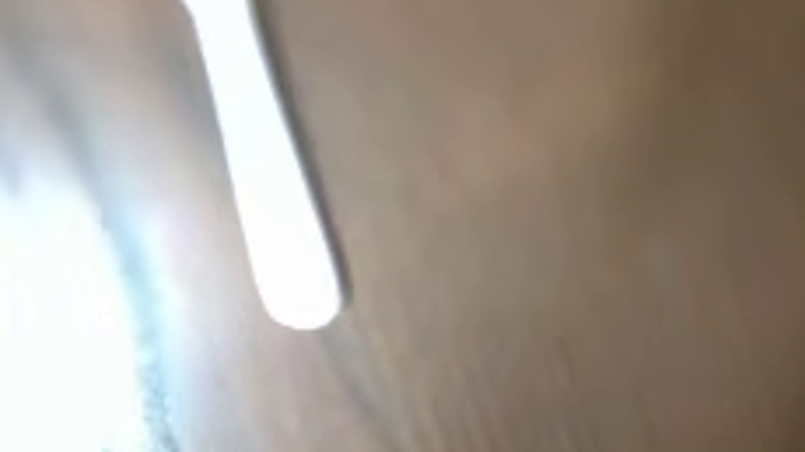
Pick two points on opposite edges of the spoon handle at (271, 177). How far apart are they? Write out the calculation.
True size ≈ 10.3 cm
Opposite edges: (229, 8), (308, 327)
Size in the image = √((308 − 229)² + (327 − 8)²) = 329 px
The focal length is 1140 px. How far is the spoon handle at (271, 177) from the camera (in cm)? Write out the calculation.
Depth = focal length × true size ÷ size in the image = 1140 × 10.3 ÷ 329 = 35.7 cm
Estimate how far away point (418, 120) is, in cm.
36.1
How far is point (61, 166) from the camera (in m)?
0.354
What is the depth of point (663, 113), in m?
0.366
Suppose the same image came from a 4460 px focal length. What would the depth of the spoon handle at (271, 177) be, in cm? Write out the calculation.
Depth = focal length × true size ÷ size in the image = 4460 × 10.3 ÷ 329 = 139.6 cm
